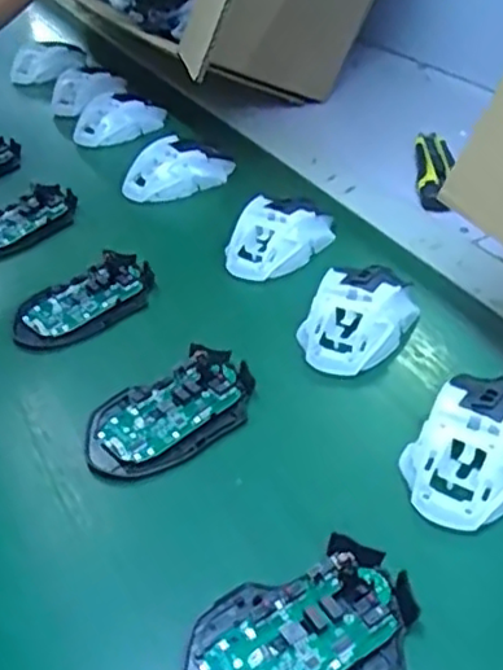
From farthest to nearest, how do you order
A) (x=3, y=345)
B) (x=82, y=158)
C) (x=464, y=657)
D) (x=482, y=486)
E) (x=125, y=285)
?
(x=82, y=158) → (x=3, y=345) → (x=125, y=285) → (x=482, y=486) → (x=464, y=657)

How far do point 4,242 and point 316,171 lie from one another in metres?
0.30

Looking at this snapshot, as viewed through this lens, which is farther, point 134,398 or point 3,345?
point 3,345

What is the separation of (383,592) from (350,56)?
713 mm

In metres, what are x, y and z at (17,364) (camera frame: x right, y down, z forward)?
(-0.208, 0.026, 0.672)

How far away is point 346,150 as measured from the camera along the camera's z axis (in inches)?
32.02

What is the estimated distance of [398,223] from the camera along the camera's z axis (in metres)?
0.66

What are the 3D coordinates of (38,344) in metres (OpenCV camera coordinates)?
(-0.157, 0.007, 0.556)

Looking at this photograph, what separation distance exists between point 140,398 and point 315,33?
0.54 meters

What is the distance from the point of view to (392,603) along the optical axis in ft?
1.24

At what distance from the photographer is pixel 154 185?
71.9 centimetres

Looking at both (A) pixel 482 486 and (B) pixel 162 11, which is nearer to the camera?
(A) pixel 482 486

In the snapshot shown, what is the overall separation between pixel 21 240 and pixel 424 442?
15.80 inches

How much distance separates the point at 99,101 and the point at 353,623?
2.184 feet

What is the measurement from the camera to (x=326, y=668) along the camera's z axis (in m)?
0.35

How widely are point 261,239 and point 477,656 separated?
354 millimetres

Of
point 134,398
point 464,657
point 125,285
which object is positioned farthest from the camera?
point 125,285

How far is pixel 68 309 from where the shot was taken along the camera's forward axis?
1.902 ft

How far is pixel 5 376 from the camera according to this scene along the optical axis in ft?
2.25

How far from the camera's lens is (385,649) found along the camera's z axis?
359 millimetres

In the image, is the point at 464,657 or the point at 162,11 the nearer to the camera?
the point at 464,657

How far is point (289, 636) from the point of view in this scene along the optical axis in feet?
1.19

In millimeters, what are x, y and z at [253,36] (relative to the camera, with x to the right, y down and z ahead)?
(2, -314, 790)
